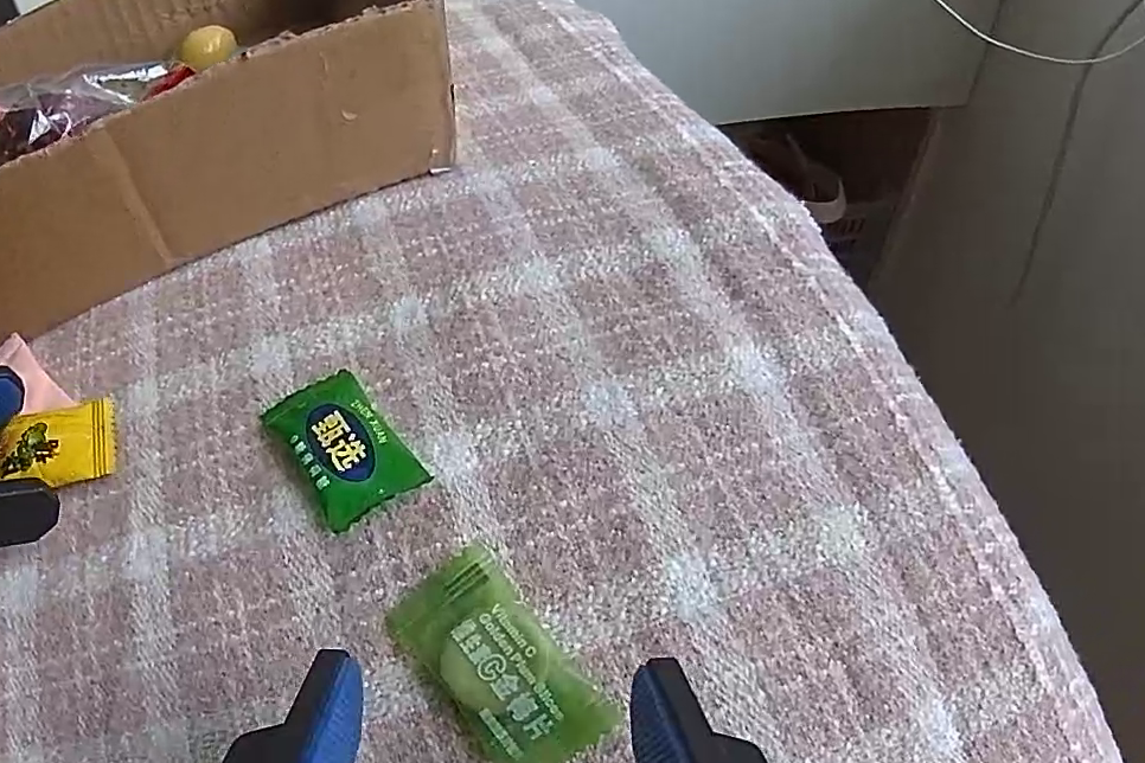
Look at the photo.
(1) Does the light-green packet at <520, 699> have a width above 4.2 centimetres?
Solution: nope
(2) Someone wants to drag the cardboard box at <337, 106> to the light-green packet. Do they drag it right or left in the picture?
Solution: right
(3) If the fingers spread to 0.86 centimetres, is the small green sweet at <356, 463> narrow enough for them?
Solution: nope
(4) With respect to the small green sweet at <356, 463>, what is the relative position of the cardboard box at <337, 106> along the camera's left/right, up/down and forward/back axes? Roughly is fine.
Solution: 1 centimetre left, then 10 centimetres up, then 2 centimetres forward
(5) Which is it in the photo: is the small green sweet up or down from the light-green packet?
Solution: up
